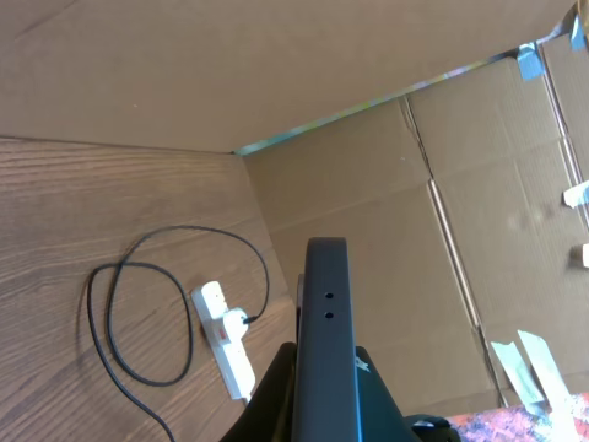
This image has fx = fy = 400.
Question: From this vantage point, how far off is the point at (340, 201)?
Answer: 100 centimetres

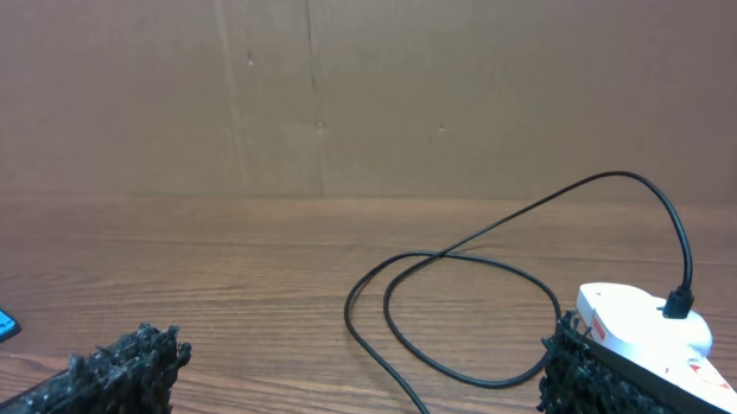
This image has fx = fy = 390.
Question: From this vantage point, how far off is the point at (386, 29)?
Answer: 55 centimetres

